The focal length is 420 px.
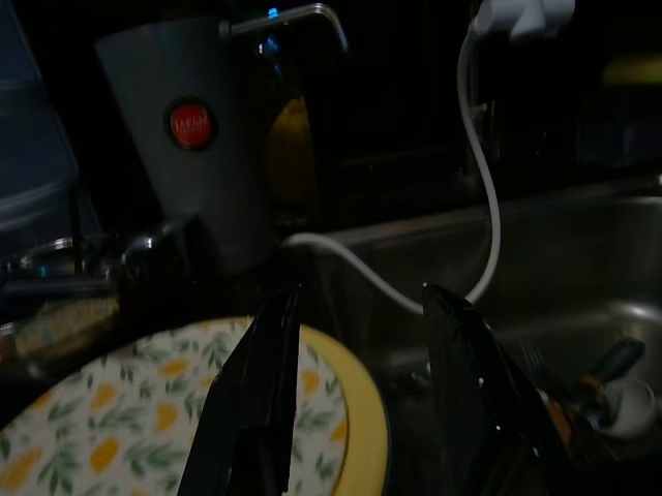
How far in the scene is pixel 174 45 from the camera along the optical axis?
35.4 cm

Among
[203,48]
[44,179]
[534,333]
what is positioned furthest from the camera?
[534,333]

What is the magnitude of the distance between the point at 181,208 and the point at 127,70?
130mm

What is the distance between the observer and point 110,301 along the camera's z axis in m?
0.305

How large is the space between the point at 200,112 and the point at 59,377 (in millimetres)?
245

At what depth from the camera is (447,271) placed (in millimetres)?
580

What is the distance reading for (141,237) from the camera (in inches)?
14.85

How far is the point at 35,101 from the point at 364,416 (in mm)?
477

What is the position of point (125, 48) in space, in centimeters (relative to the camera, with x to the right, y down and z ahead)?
(-17.6, -17.2, 35.0)

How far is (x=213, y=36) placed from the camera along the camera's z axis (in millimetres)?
369

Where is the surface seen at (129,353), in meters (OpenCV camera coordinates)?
(-0.147, 0.076, 0.299)

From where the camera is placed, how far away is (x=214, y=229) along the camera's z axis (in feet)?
1.380

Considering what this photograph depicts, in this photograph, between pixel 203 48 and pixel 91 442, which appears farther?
pixel 203 48

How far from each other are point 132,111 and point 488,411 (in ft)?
1.316

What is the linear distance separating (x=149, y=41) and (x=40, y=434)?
307 millimetres

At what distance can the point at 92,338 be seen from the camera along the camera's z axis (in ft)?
0.995

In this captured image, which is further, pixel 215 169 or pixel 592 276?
pixel 592 276

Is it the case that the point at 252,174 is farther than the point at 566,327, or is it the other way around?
the point at 566,327

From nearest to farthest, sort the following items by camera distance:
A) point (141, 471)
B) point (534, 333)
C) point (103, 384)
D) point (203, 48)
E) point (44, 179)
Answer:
1. point (141, 471)
2. point (103, 384)
3. point (203, 48)
4. point (44, 179)
5. point (534, 333)

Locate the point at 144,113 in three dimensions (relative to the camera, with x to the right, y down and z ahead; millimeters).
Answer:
(-169, -123, 372)

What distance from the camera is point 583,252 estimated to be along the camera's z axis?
1.954 ft

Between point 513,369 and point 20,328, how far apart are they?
318 mm

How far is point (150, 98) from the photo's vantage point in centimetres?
36.6
